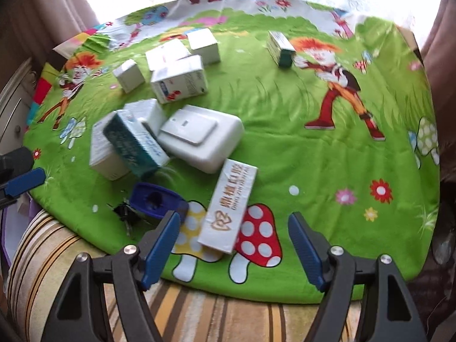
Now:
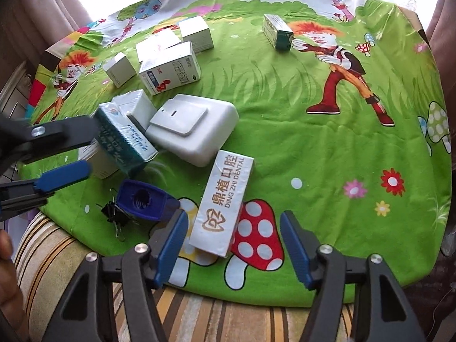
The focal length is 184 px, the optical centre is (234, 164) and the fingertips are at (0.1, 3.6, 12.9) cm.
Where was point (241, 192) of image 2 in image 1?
[245, 197]
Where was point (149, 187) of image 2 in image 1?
[162, 190]
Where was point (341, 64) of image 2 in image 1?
[338, 81]
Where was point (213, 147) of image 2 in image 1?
[221, 157]
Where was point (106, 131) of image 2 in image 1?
[122, 136]
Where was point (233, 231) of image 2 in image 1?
[237, 231]
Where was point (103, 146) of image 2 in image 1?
[118, 150]
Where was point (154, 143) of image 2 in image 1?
[165, 150]
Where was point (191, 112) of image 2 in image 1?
[201, 123]
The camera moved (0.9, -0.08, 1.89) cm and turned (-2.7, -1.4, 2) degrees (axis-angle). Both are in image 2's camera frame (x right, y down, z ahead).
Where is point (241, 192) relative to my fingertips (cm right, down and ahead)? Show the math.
Match in image 1: (245, 197)
Lens distortion: small
Without the rotation = (245, 197) rotated by (2.7, 1.4, -2) degrees = (250, 188)
Shift in x = 250 - 241 = 9 px, too small to triangulate
Estimated depth ~ 13.3 cm
Right of the camera = (x - centre x) * depth / focal length = (241 - 234) * 13.3 / 184 = 0.5 cm
Down from the camera = (y - centre y) * depth / focal length = (192 - 164) * 13.3 / 184 = 2.0 cm
From the fingertips = (right, down, depth) - fingertips = (0.5, 2.0, 13.3) - (0.1, 3.6, 12.9) = (0.4, -1.6, 0.4) cm
Would the fingertips close on that exact spot? maybe
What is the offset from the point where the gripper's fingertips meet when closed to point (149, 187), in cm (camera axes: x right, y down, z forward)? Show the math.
Match in image 1: (162, 190)
Lens distortion: too large to triangulate
Estimated depth ~ 13.2 cm
Right of the camera ~ -6.7 cm
Down from the camera ~ 1.8 cm
From the fingertips = (right, down, depth) - fingertips = (-6.7, 1.8, 13.2) - (0.1, 3.6, 12.9) = (-6.8, -1.8, 0.3) cm
Would the fingertips close on that exact spot? no
